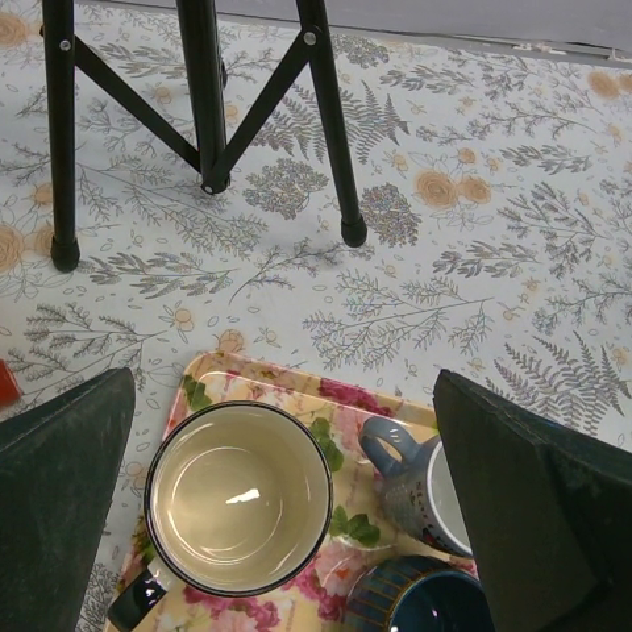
<question>how far is the light blue cup located at (419, 499) off the gripper centerline, left or right?
1. left 2.7 inches
2. right 2.7 inches</question>
<answer>2. right 2.7 inches</answer>
<question>Side of the tray located at (307, 605) with respect to the end effector: left or right?
1. right
2. left</question>
<answer>1. right</answer>
<question>I need the approach-axis distance from the fingertips to the light blue cup located at (419, 499).
1. 1.6 inches
2. 0.8 inches</question>
<answer>2. 0.8 inches</answer>
